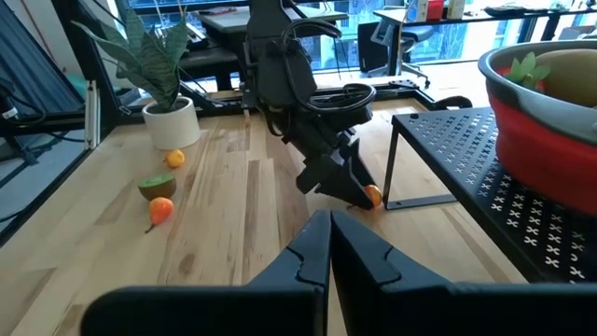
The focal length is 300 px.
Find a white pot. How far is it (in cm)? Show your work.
Location: (173, 127)
Endpoints: (149, 129), (196, 117)
Span in pixels = √((196 - 149)² + (129 - 117)²) = 49 px
Real span ≈ 9.0 cm
Distance from the camera = focal length × real span / span in pixels = 300 × 9.0 / 49 = 55.1 cm
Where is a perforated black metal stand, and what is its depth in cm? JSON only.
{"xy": [401, 204], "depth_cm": 42.0}
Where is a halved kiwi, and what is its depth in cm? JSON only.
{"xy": [156, 187], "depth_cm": 42.9}
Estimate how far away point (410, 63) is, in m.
3.56
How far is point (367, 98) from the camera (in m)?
0.37
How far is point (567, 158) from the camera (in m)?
0.17
